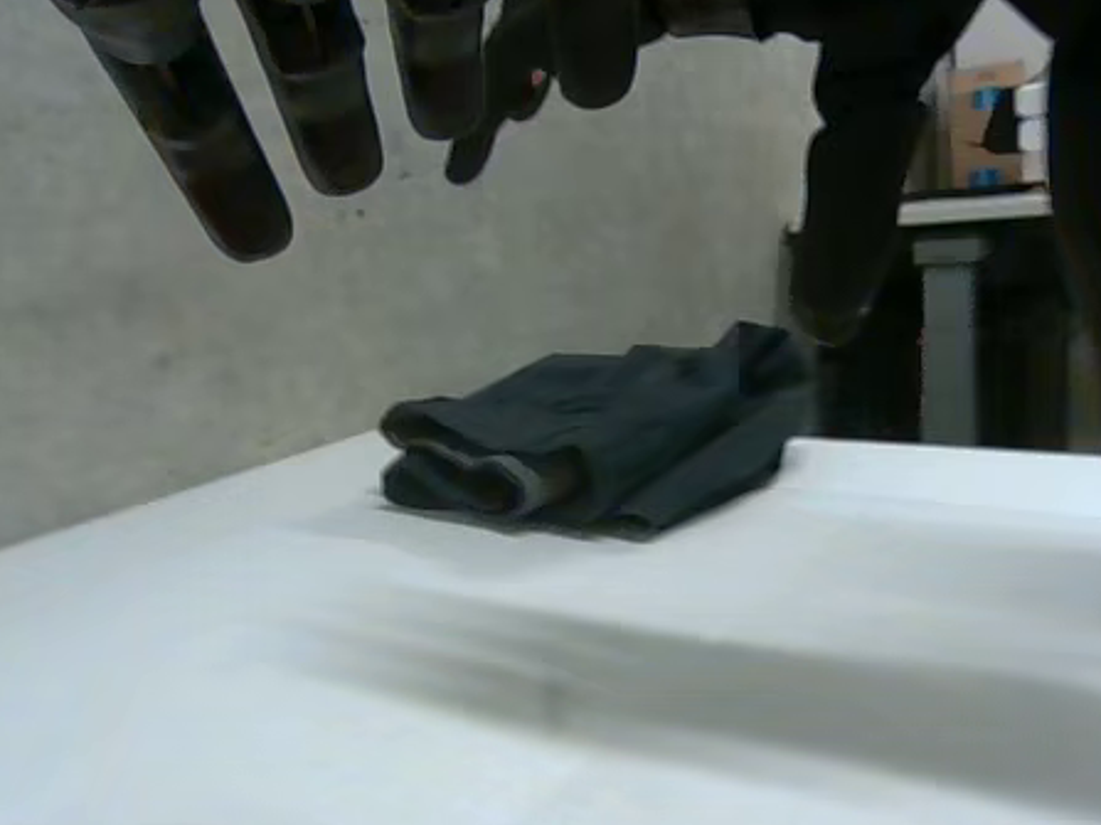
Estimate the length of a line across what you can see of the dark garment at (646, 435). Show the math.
Real span ≈ 28.4 cm
Edge pixels: (385, 480), (808, 408)
Apparent span = sqrt((808 - 385)^2 + (480 - 408)^2) = 429 px
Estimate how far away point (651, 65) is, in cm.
133.1
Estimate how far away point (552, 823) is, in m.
0.30
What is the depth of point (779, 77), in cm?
167.5
